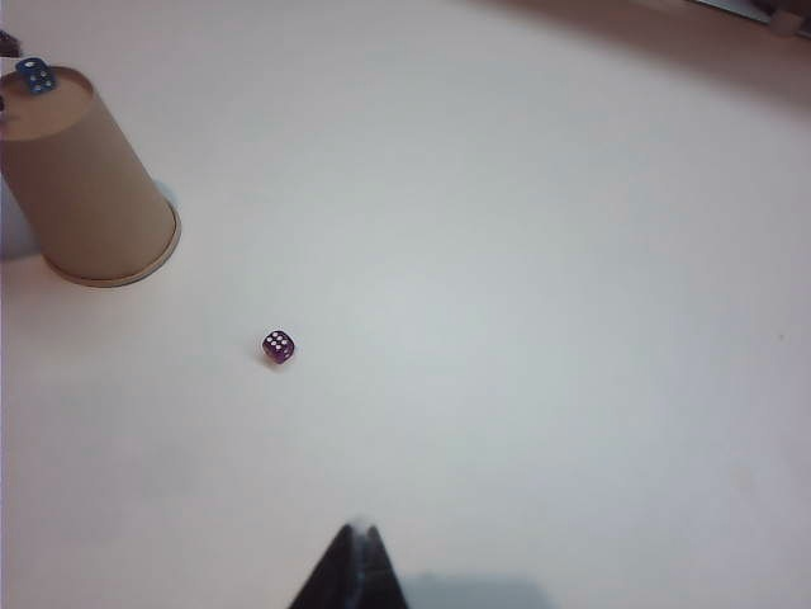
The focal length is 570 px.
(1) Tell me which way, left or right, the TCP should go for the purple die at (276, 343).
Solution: Left
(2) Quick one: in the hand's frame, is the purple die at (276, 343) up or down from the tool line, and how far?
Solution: 8.9 cm down
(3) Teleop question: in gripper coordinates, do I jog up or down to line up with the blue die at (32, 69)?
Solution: Up
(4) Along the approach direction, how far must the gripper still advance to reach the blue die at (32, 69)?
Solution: 21.9 cm
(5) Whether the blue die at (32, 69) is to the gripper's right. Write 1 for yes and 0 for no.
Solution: 0
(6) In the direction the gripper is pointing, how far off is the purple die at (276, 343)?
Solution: 17.5 cm
